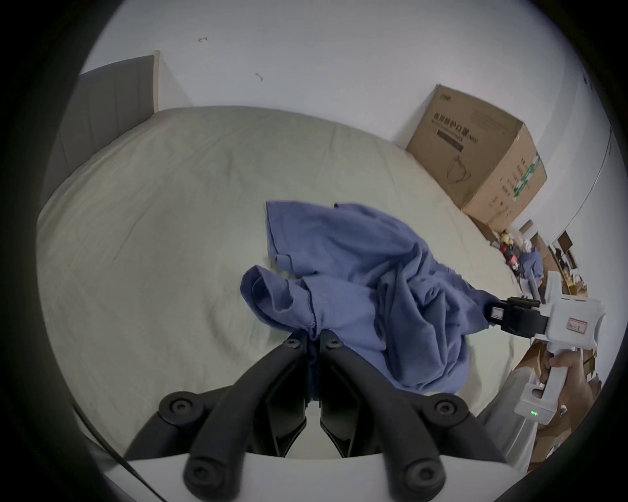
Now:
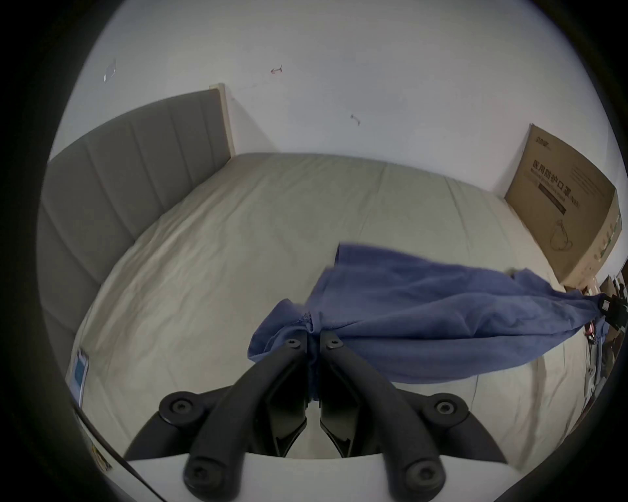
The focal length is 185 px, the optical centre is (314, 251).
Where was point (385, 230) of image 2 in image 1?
[250, 137]
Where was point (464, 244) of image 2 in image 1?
[326, 149]
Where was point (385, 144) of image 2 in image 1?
[284, 96]
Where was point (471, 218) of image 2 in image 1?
[347, 141]
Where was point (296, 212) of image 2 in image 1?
[187, 134]
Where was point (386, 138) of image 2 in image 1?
[285, 91]
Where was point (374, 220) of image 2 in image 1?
[244, 134]
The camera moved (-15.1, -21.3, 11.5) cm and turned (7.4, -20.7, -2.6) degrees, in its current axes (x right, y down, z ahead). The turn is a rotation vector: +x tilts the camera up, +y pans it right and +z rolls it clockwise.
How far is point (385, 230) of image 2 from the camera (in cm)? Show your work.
Same point in image 1: (250, 137)
Lens distortion: too large to triangulate
Depth by eye ~ 38.9 cm
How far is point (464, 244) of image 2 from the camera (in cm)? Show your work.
Same point in image 1: (326, 149)
Lens distortion: too large to triangulate
Depth by eye ~ 36.3 cm
